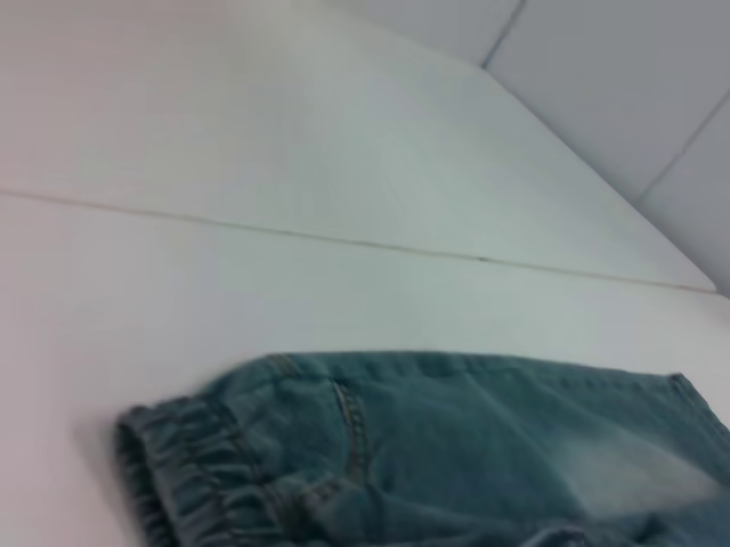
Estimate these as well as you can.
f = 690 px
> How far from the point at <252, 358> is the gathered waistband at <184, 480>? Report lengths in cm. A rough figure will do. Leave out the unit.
10
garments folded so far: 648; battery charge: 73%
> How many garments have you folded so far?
648 garments
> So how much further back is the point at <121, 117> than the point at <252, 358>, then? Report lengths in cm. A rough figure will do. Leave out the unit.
12
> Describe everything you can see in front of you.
A blue denim garment with a gathered, elasticated edge and visible stitched seams lies on a smooth white surface. The surface has a thin line running across it, and a grey area with dark lines, perhaps a tiled floor, shows at the top right. The picture is somewhat blurry.
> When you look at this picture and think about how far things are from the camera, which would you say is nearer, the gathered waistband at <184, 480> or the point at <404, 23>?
gathered waistband at <184, 480>
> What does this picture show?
It shows a blue denim garment with a gathered edge lying on a white surface.
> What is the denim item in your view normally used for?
Wearing as clothing
